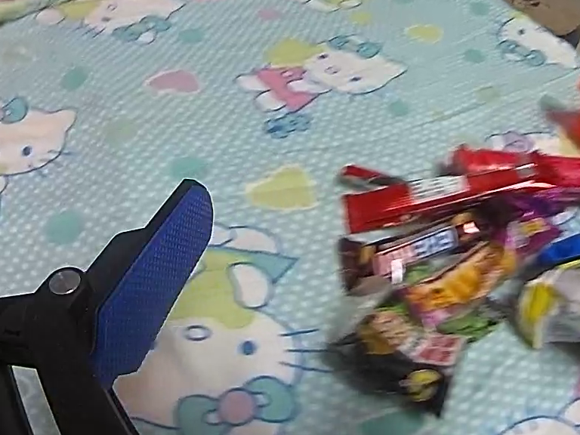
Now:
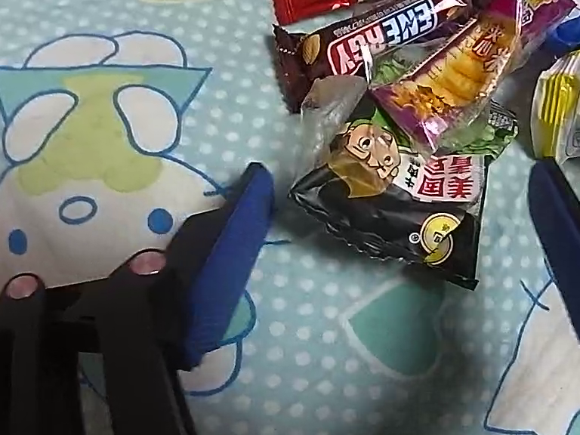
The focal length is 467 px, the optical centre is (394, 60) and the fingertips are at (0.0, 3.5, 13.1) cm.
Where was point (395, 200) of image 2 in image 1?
[397, 359]
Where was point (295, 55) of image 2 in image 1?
[354, 257]
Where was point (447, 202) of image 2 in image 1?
[433, 364]
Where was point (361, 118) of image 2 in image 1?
[388, 306]
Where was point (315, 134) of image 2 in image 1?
[354, 312]
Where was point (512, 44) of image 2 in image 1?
[505, 262]
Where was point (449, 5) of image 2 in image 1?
[467, 231]
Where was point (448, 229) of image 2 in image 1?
[428, 381]
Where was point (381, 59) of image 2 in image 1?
[413, 266]
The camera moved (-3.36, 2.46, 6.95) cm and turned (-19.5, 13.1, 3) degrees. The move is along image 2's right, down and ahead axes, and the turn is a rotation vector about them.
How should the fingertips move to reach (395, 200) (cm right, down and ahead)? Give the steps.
Match in image 1: (397, 359)
Lens distortion: noticeable, but triangulation still works here
With the camera's turn undone = (397, 359) rotated by (19.5, -13.1, -3) degrees = (305, 174)
Shift in x = 305 - 395 = -90 px
Pixels from centre = 305 - 394 = -89 px
Depth = (focal length * move right - pixels from centre * move ahead) / shift = (467 * (-3.36) - (-89) * 6.95) / (-90) = (-1569.12 - (-618.55)) / (-90) = -950.57 / (-90) = 10.6 cm
Right of the camera = (x - centre x) * depth / focal length = (395 - 394) * 10.6 / 467 = 0.0 cm
Down from the camera = (y - centre y) * depth / focal length = (200 - 60) * 10.6 / 467 = 3.2 cm
Offset = (right, down, depth) - fingertips = (0.0, 3.2, 10.6) - (0.0, 3.5, 13.1) = (0.0, -0.3, -2.5) cm
Between the fingers? yes
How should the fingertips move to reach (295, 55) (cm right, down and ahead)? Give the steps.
Match in image 1: (354, 257)
Lens distortion: too large to triangulate
Depth by eye: about 14.9 cm
Right of the camera = (x - centre x) * depth / focal length = (295 - 394) * 14.9 / 467 = -3.2 cm
Down from the camera = (y - centre y) * depth / focal length = (55 - 60) * 14.9 / 467 = -0.2 cm
Offset = (right, down, depth) - fingertips = (-3.2, -0.2, 14.9) - (0.0, 3.5, 13.1) = (-3.2, -3.7, 1.8) cm
Between the fingers? no
